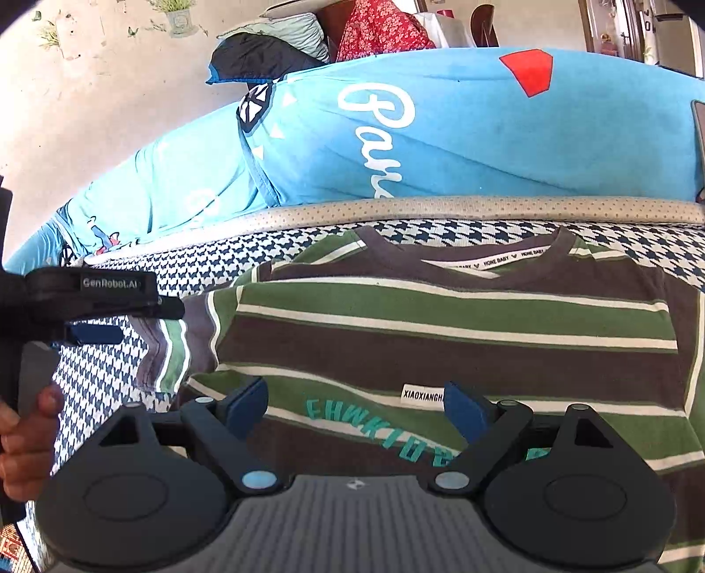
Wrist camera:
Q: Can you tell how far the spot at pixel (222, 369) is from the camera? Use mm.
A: about 236mm
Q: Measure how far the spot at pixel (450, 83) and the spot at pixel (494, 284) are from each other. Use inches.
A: about 8.6in
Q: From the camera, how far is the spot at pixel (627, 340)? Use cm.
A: about 15.6cm
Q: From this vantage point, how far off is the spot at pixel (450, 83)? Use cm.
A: about 27.2cm
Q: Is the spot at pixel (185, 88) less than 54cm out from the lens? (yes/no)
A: no
